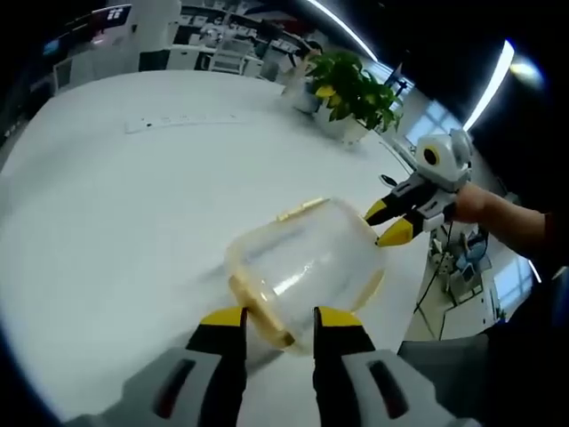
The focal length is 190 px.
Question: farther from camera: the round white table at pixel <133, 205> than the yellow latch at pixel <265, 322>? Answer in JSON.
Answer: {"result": true}

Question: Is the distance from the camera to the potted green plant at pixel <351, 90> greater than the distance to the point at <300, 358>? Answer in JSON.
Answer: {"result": true}

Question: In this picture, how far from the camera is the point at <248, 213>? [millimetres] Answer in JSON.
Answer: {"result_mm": 252}

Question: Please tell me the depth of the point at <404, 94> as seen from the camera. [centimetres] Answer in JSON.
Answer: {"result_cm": 359.7}

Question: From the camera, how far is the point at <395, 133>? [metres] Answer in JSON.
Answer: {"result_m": 4.270}

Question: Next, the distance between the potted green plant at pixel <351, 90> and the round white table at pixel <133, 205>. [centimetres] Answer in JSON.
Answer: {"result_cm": 61.7}

